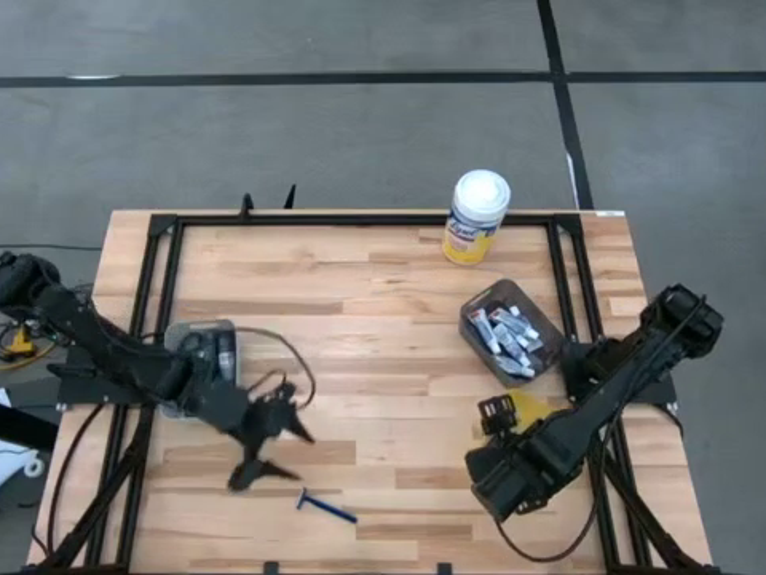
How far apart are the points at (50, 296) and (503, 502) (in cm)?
65.2
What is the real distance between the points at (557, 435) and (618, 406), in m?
0.080
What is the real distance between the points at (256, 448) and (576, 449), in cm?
44.9
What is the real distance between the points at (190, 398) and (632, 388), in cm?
57.7
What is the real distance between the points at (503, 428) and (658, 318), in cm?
29.5
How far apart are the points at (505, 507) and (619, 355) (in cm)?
34.6
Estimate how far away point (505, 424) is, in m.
0.814
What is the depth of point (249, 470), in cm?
72.4
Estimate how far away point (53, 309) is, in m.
0.669
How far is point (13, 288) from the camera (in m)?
0.692
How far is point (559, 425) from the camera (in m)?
0.633
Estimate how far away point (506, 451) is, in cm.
67.9
